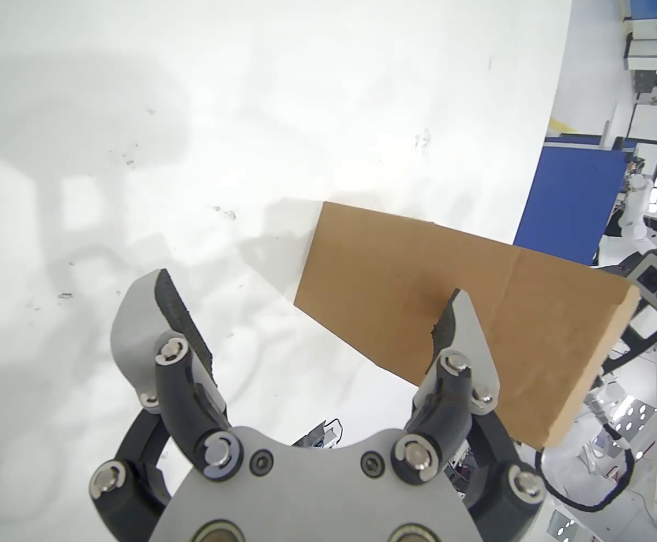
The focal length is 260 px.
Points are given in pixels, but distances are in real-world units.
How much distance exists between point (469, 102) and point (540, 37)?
0.214 meters

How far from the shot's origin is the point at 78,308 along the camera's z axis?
0.107 meters

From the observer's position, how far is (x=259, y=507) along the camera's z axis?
4.8 centimetres

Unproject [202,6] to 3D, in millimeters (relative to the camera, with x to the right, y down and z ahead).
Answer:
(-53, -112, 104)

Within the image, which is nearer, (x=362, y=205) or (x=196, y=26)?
(x=196, y=26)

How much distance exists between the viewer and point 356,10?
15.4cm

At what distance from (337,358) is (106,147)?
236mm

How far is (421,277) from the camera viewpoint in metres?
0.142

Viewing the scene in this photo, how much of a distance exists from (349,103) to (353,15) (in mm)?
47

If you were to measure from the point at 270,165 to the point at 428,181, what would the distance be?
179 millimetres

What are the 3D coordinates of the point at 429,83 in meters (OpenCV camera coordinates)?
(0.084, -0.156, 0.220)

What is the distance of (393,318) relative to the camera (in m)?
0.150

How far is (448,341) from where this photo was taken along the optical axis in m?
0.099

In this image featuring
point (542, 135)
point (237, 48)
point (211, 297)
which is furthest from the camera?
point (542, 135)

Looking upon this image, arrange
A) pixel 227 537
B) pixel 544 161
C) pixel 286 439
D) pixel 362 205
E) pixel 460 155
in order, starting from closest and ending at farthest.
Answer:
pixel 227 537, pixel 362 205, pixel 286 439, pixel 460 155, pixel 544 161

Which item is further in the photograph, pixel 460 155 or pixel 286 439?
pixel 460 155

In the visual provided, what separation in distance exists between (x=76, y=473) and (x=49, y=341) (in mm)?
86

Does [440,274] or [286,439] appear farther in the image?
[286,439]

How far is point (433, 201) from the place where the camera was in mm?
286

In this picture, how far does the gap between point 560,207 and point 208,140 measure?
114.7 cm

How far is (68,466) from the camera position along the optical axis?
118 millimetres

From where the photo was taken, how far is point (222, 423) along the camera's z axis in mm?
68

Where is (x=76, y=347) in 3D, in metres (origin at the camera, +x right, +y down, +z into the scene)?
(-0.118, 0.036, 0.110)
